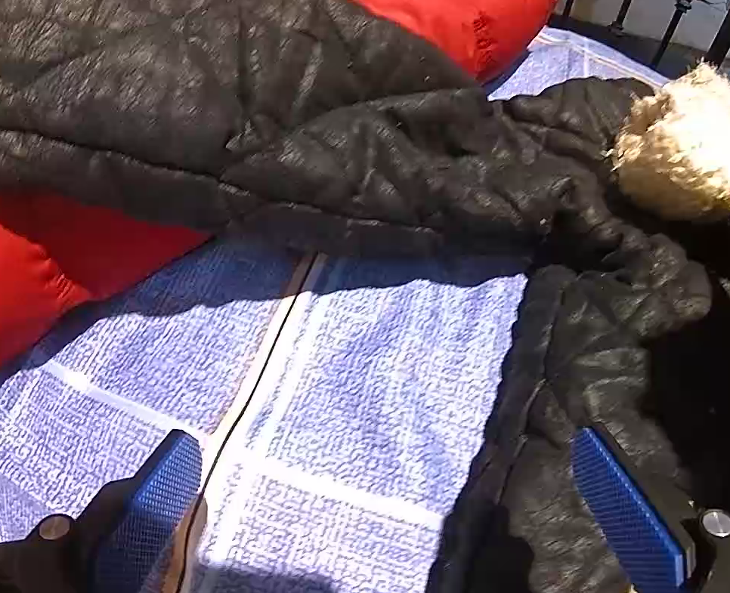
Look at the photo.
**What's nearer the camera in this picture, the point at x=205, y=39 or the point at x=211, y=427?
A) the point at x=211, y=427 B) the point at x=205, y=39**
B

**What is the depth value of the point at x=23, y=513?
A) 15.3 centimetres B) 25.3 centimetres**
A

**Distance to the point at x=132, y=323 exceeds distance to the point at x=273, y=65 by how much?
A) 2.1 centimetres B) 4.1 centimetres C) 1.1 centimetres D) 0.6 centimetres**
B

**Distance of the point at x=444, y=196 relative to the point at x=726, y=384?
A) 16.1 centimetres B) 10.5 centimetres**
A

**If I'm looking through this camera, how far away is the point at x=726, y=384?
A) 16.2 centimetres B) 4.5 centimetres C) 8.6 centimetres D) 30.7 centimetres**
A

